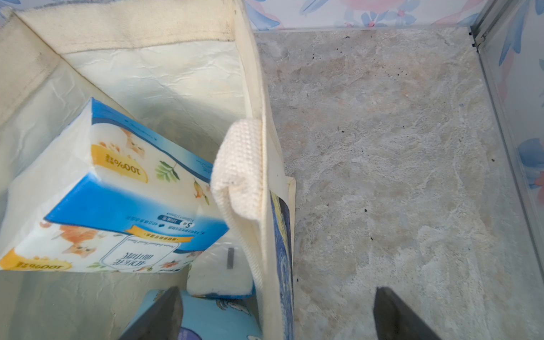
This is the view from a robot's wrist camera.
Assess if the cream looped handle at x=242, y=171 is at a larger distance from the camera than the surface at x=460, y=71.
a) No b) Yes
a) No
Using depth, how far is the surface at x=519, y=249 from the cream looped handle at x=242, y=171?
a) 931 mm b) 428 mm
b) 428 mm
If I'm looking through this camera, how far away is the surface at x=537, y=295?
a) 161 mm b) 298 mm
b) 298 mm
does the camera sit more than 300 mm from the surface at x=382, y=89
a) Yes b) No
a) Yes
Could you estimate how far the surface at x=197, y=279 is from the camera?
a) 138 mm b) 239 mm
b) 239 mm
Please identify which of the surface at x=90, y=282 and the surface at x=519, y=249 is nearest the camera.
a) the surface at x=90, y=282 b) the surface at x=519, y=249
a) the surface at x=90, y=282
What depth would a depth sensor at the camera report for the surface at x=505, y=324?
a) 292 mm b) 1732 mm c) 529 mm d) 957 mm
a) 292 mm
